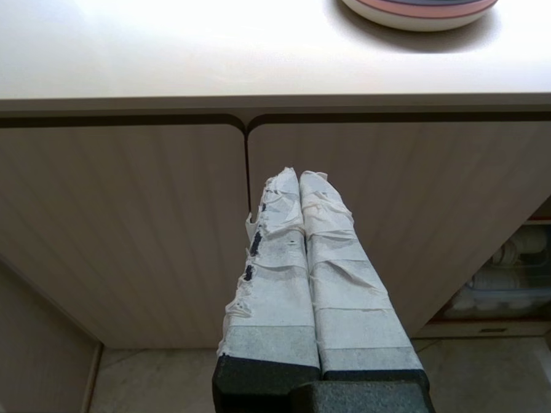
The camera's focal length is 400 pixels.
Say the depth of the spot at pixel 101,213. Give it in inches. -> 21.2
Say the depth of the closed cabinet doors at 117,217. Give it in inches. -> 21.6
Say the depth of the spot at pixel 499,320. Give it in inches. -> 42.6
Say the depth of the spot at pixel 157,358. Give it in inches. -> 43.9
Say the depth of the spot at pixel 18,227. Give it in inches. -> 22.2
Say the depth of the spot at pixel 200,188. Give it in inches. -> 19.7
